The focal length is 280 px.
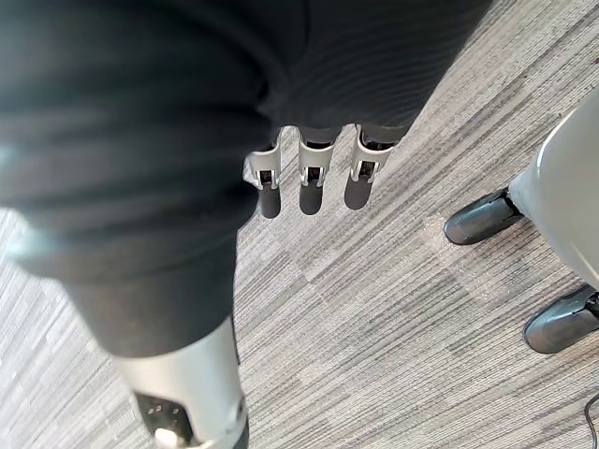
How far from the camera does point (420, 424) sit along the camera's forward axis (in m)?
0.587

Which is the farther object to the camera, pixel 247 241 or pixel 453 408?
pixel 247 241

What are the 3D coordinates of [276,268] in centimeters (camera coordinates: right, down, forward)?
(-3.9, 8.1, 69.6)

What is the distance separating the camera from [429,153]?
0.550m

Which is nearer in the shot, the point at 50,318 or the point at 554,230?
the point at 554,230

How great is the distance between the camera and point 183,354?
2.78 inches

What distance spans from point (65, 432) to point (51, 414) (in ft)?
0.401

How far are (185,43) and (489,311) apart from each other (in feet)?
2.092

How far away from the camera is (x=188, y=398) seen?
75 millimetres

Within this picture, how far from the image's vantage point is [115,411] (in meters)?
1.048

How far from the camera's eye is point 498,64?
504 millimetres

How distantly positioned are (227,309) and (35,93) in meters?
0.058

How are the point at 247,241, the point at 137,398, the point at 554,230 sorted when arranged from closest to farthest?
the point at 137,398 < the point at 554,230 < the point at 247,241

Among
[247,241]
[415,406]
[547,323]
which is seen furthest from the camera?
[247,241]

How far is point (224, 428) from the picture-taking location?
8.4cm

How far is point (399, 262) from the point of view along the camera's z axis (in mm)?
582

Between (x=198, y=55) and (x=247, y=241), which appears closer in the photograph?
(x=198, y=55)

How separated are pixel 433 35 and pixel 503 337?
622 mm

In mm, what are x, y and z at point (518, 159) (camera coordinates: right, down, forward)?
(392, -133, 493)

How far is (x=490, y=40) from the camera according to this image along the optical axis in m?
0.507

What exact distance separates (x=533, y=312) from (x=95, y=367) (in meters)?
1.362

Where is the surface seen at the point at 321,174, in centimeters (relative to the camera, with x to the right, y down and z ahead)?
(1.7, -3.6, 16.8)

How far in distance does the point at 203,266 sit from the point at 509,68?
66.3 centimetres
